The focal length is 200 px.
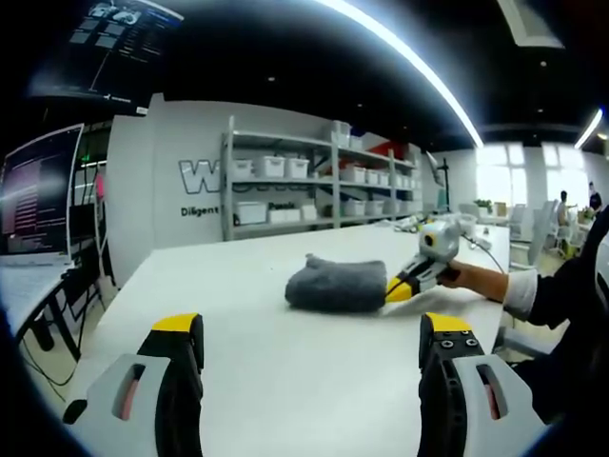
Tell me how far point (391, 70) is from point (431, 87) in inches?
34.21

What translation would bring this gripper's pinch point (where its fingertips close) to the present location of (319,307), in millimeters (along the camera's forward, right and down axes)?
(247, 24, 105)

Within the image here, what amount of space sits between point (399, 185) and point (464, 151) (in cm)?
285.7

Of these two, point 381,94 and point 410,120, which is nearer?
point 381,94

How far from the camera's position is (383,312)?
0.34m

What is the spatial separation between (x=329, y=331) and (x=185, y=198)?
2910 mm

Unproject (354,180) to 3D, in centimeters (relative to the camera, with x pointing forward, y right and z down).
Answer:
(322.2, 76.2, -78.8)

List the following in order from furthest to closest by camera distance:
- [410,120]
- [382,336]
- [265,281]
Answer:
[410,120] → [265,281] → [382,336]

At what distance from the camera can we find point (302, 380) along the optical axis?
0.19 m

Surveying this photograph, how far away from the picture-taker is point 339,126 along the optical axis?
287.2cm

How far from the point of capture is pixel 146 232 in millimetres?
2106

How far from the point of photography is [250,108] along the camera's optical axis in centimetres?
291.8

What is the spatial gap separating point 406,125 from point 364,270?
5.08 meters

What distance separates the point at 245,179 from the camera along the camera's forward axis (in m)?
2.29

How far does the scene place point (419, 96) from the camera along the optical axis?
2818mm

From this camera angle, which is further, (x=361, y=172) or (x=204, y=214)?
(x=361, y=172)

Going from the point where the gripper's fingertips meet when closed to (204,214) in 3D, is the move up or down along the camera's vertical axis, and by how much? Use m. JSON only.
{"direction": "up", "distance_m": 0.246}

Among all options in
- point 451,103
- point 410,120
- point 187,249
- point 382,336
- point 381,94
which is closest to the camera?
point 382,336

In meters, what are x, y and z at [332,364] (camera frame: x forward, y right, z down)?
(0.221, 0.032, 0.180)

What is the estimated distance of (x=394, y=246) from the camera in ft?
2.95

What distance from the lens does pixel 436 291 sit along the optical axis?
0.39m

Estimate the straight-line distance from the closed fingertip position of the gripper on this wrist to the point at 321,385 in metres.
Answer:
0.15

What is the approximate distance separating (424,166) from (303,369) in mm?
6411

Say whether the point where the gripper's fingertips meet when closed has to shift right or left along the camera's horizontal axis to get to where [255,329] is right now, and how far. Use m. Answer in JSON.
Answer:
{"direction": "left", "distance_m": 0.088}

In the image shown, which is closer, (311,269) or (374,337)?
(374,337)

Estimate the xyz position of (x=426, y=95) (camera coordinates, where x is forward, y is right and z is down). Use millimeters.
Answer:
(2709, 2239, -2502)

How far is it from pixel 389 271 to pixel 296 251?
0.43m
